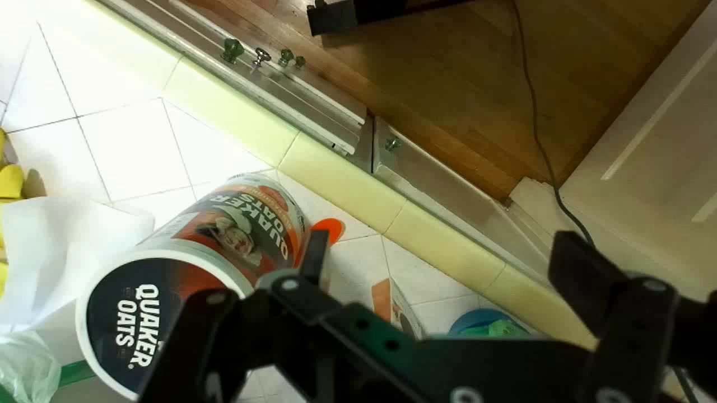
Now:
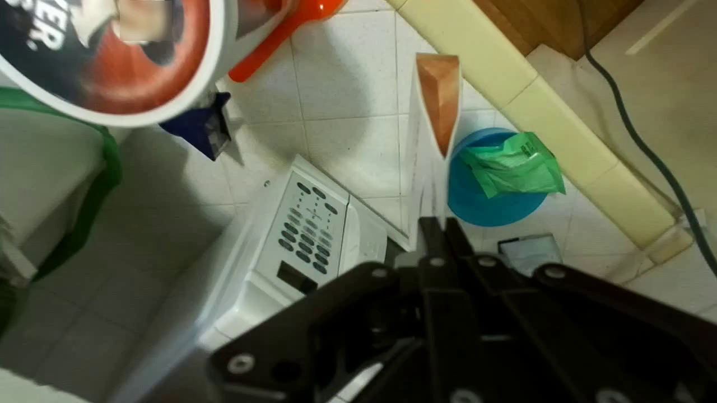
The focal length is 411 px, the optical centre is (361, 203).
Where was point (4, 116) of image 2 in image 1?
[92, 382]
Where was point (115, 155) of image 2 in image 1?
hidden
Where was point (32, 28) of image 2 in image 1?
[133, 356]
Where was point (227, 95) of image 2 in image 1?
hidden
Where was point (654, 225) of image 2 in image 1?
hidden
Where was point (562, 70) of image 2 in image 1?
[546, 203]
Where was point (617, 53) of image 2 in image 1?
[593, 179]
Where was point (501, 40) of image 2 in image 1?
[468, 245]
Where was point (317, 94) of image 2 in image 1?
hidden
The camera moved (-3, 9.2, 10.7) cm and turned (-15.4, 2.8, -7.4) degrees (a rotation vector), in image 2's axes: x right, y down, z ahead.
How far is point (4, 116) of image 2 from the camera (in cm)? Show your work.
In image 1: (92, 382)
Lens distortion: small
With the camera's turn undone = (92, 382) rotated by (15.4, -2.8, 7.4) degrees = (68, 231)
Parallax in y = 231 - 116 = 115 px
Pixels from centre = 231 - 203 = 28 px
Depth = (focal length * move down - pixels from centre * move ahead) / parallax = (411 * 9.2 - 28 * 10.7) / 115 = (3781.2 - 299.6) / 115 = 3481.6 / 115 = 30.3 cm
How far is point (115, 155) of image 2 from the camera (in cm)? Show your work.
In image 1: hidden, so can't triangulate
Depth by eye ~ 40.3 cm
